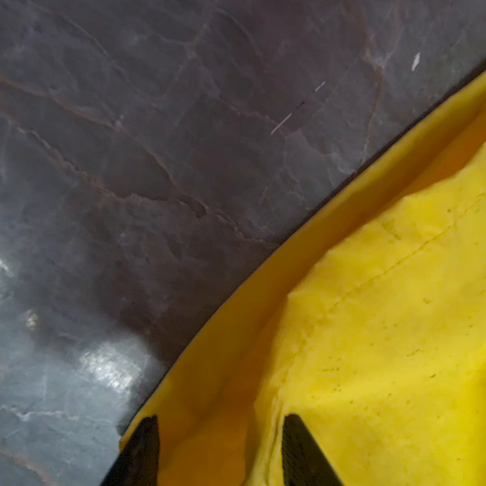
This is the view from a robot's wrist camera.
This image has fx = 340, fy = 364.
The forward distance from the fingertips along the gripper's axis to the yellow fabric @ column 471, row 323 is 55 mm.
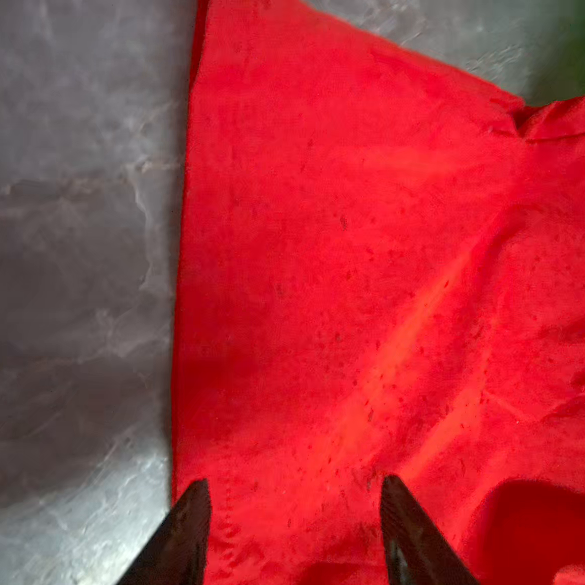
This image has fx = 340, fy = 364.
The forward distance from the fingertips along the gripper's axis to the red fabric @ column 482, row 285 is 114 mm.
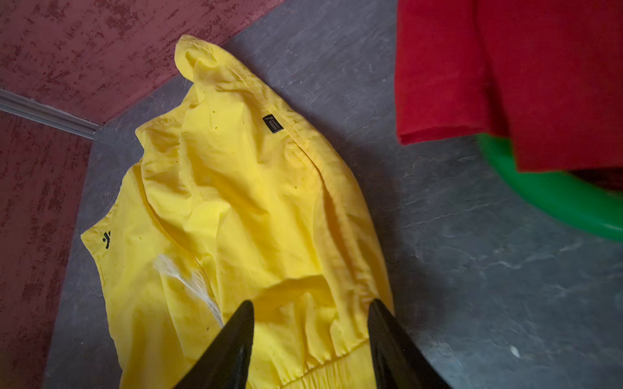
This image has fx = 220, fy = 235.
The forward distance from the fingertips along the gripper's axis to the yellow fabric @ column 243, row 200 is 168 mm.
